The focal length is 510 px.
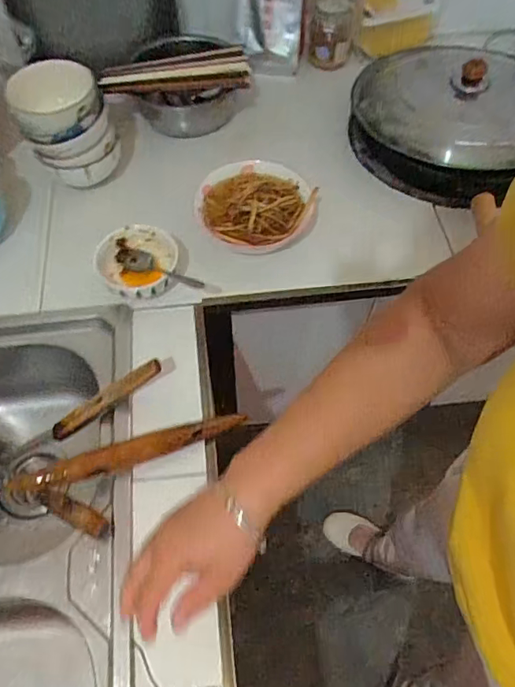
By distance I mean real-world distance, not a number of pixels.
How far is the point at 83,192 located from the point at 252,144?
367mm

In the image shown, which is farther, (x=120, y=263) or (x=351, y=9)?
(x=351, y=9)

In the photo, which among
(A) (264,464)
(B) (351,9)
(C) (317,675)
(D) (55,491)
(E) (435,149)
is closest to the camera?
(A) (264,464)

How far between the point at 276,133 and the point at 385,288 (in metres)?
0.48

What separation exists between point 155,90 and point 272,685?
1.19m

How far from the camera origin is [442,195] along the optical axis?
2.506 ft

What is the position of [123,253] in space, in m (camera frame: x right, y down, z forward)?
(-0.189, -0.126, 0.722)

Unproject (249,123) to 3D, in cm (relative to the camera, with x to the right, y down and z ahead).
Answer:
(-1.6, -39.7, 94.4)

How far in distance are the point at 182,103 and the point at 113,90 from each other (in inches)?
4.40

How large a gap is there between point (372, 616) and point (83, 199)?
1.07 meters

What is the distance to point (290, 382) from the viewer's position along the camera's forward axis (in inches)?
40.99

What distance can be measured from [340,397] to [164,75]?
694 mm

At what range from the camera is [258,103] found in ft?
2.99

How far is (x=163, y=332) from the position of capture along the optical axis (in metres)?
0.73

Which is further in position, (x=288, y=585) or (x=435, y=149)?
(x=288, y=585)

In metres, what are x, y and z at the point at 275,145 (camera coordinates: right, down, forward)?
(0.035, -0.402, 1.061)

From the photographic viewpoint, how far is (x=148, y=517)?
57.4 centimetres

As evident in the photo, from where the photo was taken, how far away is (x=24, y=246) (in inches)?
29.57

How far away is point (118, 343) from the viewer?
72.6 centimetres

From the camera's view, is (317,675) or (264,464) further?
(317,675)

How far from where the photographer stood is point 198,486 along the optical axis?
595 millimetres

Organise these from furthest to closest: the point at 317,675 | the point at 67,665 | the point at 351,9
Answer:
the point at 317,675 > the point at 351,9 > the point at 67,665

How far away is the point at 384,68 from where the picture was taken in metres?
0.87
